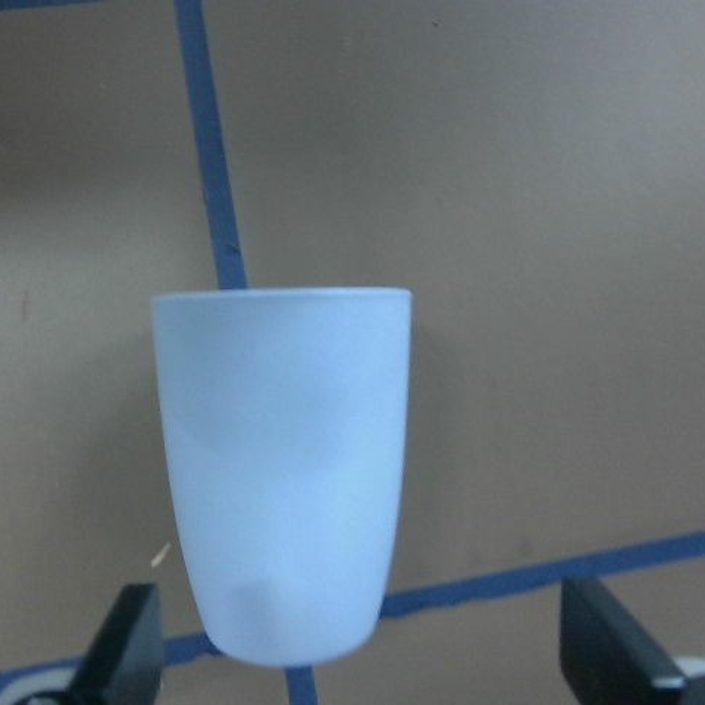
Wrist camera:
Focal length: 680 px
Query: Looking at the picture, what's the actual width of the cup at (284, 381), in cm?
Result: 6.7 cm
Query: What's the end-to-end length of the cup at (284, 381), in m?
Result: 0.106 m
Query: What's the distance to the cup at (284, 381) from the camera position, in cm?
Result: 17.8 cm
